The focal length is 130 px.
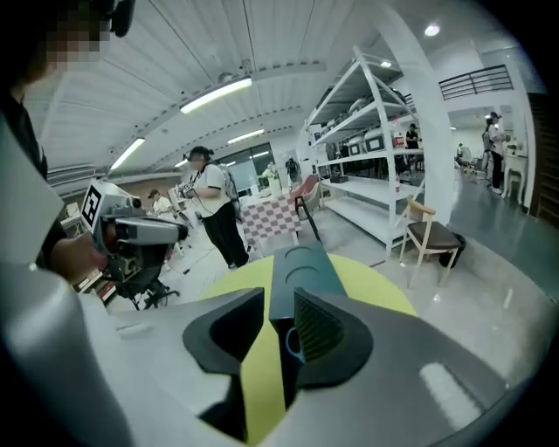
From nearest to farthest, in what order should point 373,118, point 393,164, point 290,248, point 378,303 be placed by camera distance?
point 378,303
point 290,248
point 393,164
point 373,118

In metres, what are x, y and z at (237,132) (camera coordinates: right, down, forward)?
(-1.274, -2.848, 3.508)

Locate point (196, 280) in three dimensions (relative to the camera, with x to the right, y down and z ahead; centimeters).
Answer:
(-132.5, 91.8, 183.0)

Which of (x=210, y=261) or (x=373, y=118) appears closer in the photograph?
(x=373, y=118)

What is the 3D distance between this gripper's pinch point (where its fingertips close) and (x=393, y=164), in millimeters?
1255

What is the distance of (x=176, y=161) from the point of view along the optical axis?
3629 millimetres

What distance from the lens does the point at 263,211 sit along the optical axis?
1.496 metres

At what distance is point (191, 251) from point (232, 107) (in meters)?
3.571

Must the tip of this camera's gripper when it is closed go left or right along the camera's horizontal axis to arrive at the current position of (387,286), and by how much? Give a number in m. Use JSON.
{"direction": "right", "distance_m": 0.279}

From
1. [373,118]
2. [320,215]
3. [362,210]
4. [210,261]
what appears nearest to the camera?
[373,118]

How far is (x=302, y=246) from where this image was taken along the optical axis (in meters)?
0.407

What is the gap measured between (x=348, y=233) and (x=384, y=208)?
74.5 centimetres

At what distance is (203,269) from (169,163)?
4113 millimetres

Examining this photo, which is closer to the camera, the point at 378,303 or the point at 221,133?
the point at 378,303

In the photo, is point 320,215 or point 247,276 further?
point 320,215

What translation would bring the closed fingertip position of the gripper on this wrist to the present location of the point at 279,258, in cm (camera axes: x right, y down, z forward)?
(1.2, 4.9, 27.0)

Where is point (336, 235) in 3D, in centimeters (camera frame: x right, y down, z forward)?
(84.5, 16.5, 180.7)

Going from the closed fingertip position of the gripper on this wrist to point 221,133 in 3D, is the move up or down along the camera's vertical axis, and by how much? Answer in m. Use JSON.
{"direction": "up", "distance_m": 2.749}

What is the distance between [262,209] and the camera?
148.5cm

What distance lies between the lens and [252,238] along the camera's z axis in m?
1.640

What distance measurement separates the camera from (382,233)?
1.225m

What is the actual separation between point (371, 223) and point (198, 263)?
9.771 ft

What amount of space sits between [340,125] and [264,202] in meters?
1.278

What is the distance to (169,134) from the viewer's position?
222.8 centimetres

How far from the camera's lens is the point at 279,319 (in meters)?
0.204

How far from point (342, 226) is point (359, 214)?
0.322 meters

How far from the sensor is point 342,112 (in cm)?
130.2
